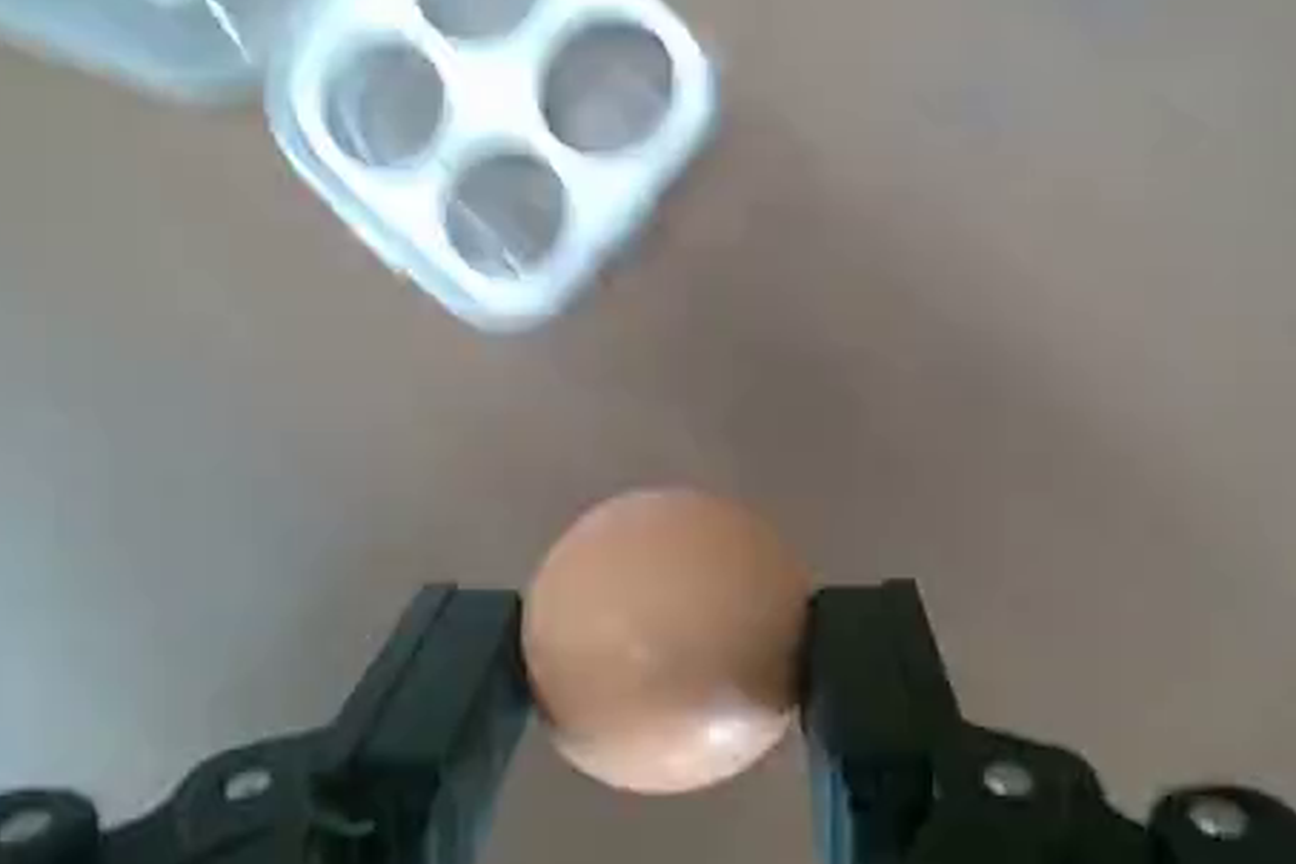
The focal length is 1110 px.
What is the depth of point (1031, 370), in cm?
32.7
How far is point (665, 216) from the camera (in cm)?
33.5
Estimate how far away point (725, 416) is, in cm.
34.2
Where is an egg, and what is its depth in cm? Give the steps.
Pixel: (665, 636)
Endpoints: (644, 794), (678, 487)
Apparent size = √((678 − 644)² + (794 − 487)²) = 309 px
Physical size ≈ 3.5 cm
Distance from the camera = focal length × physical size ÷ apparent size = 1110 × 3.5 ÷ 309 = 12.6 cm
